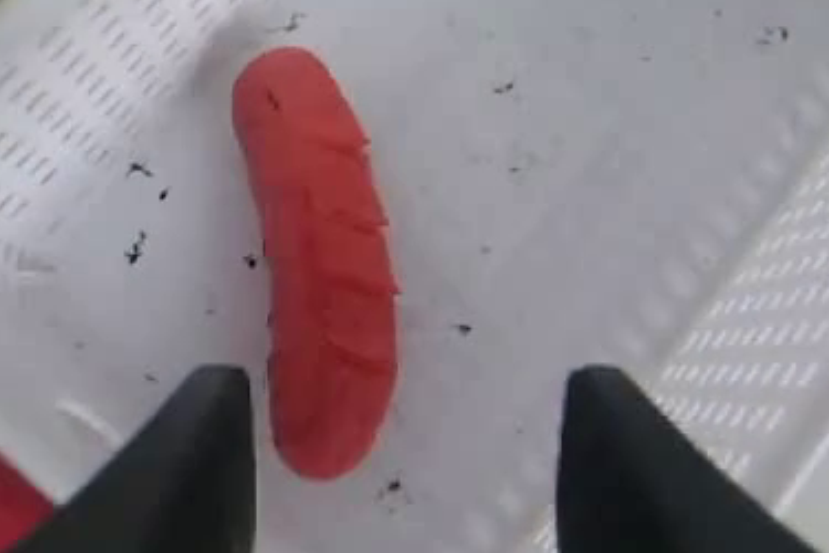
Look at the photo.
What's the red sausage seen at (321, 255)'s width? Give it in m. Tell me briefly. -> The true width of the red sausage seen at (321, 255) is 0.027 meters.
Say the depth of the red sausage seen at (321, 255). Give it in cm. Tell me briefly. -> Along the camera's viewing axis, the red sausage seen at (321, 255) is 23.2 centimeters out.
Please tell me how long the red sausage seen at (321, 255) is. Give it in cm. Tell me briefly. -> From one end to the other, the red sausage seen at (321, 255) is roughly 9.6 centimeters.
